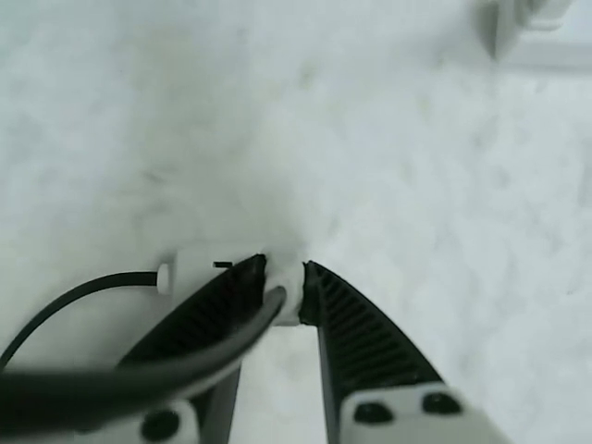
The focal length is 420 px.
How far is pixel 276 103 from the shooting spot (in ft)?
0.57

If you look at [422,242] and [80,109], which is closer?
[422,242]

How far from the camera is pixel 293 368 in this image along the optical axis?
0.16 metres

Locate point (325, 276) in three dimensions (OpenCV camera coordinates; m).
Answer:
(0.010, 0.018, 0.128)

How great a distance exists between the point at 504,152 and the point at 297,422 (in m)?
0.13

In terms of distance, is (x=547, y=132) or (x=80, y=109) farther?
(x=80, y=109)

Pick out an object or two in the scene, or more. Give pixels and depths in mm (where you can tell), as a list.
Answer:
- black cord (116, 278)
- white plug (200, 268): 144 mm
- table (416, 139): 165 mm

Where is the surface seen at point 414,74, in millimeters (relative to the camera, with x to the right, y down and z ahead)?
(50, -57, 169)

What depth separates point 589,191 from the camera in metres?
0.16

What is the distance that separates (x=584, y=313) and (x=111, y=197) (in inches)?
7.27

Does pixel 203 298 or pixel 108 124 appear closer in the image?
pixel 203 298

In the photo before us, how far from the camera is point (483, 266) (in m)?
0.15

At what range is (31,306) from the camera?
0.555 feet

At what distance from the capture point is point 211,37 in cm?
18.1

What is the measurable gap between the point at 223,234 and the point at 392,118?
0.08 metres

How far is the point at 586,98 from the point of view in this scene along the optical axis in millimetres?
161

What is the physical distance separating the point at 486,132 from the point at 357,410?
126 millimetres

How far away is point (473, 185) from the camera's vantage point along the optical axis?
0.16 m
